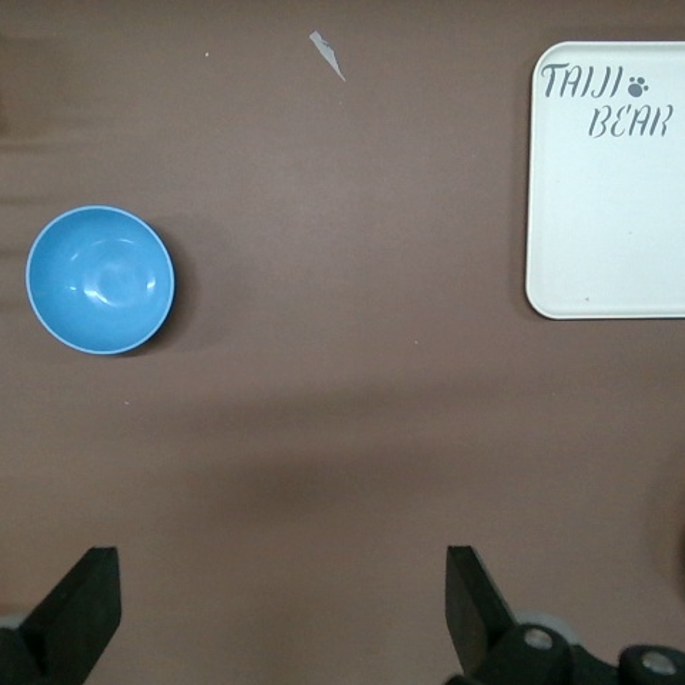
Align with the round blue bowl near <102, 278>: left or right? Looks like left.
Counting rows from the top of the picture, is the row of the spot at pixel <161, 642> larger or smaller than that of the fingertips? The row number is larger for the spot at pixel <161, 642>.
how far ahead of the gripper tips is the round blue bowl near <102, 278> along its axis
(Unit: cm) Around 38.2 cm to go.
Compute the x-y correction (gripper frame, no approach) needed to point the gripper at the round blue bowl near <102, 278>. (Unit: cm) Move 20.2 cm to the left and 9.7 cm up.
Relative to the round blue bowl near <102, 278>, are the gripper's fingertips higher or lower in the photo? The gripper's fingertips are lower in the photo.
